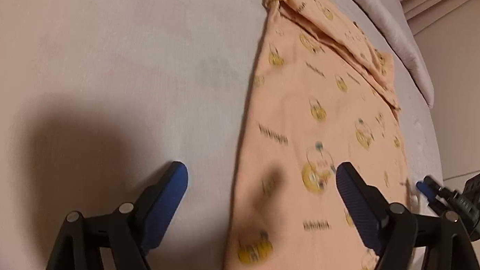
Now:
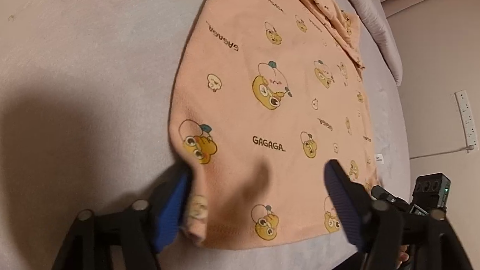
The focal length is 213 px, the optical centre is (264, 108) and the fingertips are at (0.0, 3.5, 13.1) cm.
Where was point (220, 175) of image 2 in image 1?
[276, 266]
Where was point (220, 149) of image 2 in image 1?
[275, 246]
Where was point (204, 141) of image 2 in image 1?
[262, 245]
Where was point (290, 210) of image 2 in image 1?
out of view
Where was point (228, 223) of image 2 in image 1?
out of view
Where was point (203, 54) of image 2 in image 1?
[257, 159]
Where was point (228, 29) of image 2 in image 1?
[276, 121]
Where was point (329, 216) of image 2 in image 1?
out of view
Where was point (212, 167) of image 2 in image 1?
[268, 263]
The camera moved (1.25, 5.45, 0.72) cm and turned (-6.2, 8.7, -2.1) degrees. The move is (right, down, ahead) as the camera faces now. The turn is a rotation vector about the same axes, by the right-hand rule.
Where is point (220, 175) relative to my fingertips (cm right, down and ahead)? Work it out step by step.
Same point in image 1: (276, 266)
Lens distortion: too large to triangulate
Depth by eye ≈ 12.0 cm
Right of the camera ≈ -2.6 cm
Down from the camera ≈ 4.0 cm
From the fingertips = (right, down, depth) − fingertips = (-2.6, 4.0, 12.0) − (0.0, 3.5, 13.1) = (-2.6, 0.5, -1.1) cm
Between the fingers? maybe
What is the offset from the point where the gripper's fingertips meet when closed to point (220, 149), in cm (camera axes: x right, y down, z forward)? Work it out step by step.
Same point in image 1: (275, 246)
Lens distortion: too large to triangulate
Depth by eye ≈ 12.6 cm
Right of the camera = (x − centre x) × depth / focal length = (220 − 264) × 12.6 / 213 = -2.6 cm
Down from the camera = (y − centre y) × depth / focal length = (149 − 108) × 12.6 / 213 = 2.4 cm
From the fingertips = (right, down, depth) − fingertips = (-2.6, 2.4, 12.6) − (0.0, 3.5, 13.1) = (-2.6, -1.1, -0.5) cm
Between the fingers? maybe
